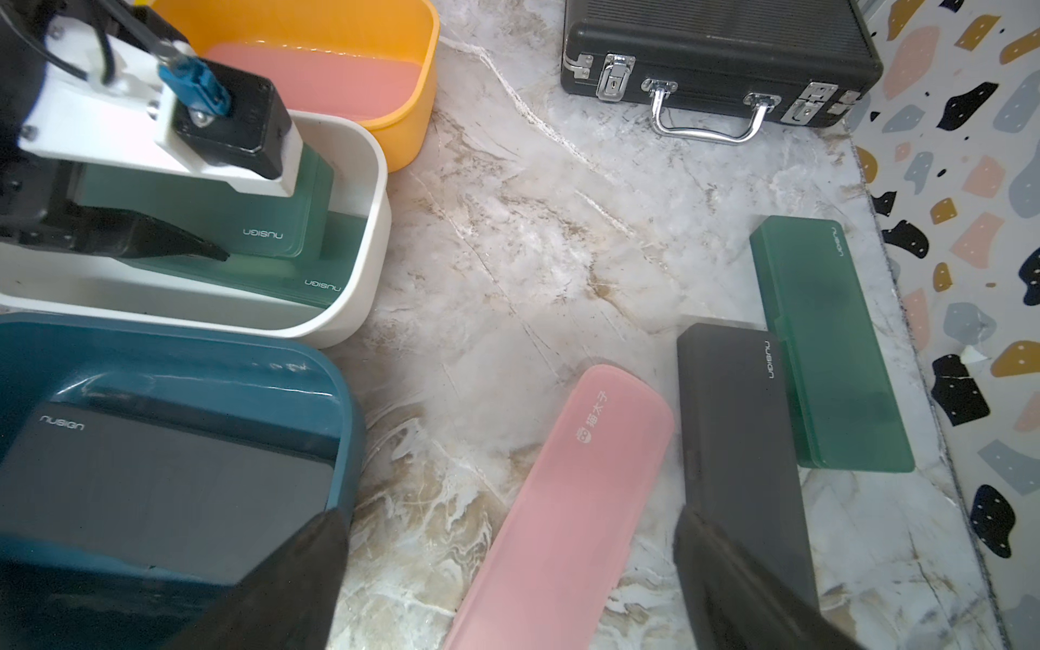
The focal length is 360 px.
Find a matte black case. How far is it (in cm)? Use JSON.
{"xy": [731, 48], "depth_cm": 33.6}
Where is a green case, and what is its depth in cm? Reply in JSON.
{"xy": [846, 423], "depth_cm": 26.5}
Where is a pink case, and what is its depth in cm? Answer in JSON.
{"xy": [558, 556], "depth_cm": 23.2}
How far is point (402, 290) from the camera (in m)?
0.303
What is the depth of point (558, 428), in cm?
25.9
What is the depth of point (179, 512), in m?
0.214
